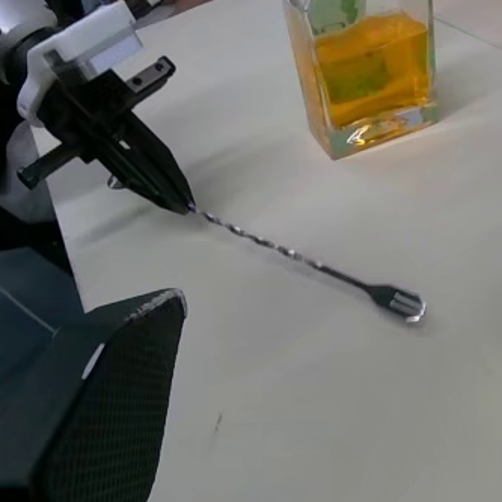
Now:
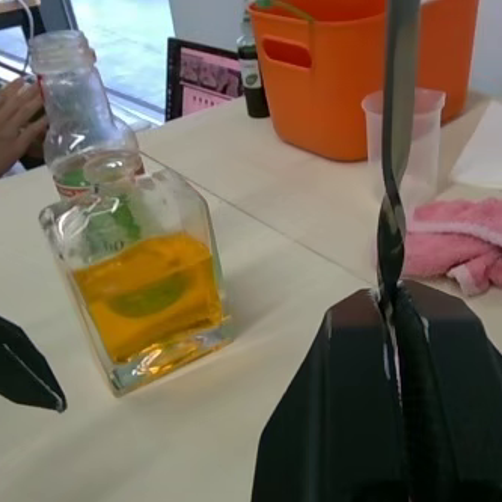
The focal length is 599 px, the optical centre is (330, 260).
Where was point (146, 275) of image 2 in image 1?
[369, 43]
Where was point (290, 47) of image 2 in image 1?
out of view
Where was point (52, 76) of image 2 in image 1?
out of view
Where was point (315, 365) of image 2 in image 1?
on the gripper
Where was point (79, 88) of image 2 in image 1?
out of view
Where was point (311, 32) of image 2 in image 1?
out of view
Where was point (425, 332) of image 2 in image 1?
on the gripper
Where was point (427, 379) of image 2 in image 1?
on the gripper
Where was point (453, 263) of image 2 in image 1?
out of view
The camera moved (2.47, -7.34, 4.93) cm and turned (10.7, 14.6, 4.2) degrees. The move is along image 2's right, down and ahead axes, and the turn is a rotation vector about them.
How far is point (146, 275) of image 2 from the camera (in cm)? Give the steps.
Match in image 1: (369, 43)
Lens distortion: small
Without the rotation = (369, 43) rotated by (-10.7, -14.6, -4.2) degrees = (205, 164)
Parallax in y = 164 - 275 = -111 px
Pixels from centre = 164 - 260 = -96 px
Depth = (focal length * move down - pixels from centre * move ahead) / parallax = (599 * (-7.34) - (-96) * 4.93) / (-111) = (-4396.66 - (-473.28)) / (-111) = -3923.38 / (-111) = 35.3 cm
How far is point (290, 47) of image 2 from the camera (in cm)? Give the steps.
Match in image 1: out of view, so can't triangulate
Estimated depth ~ 59.6 cm
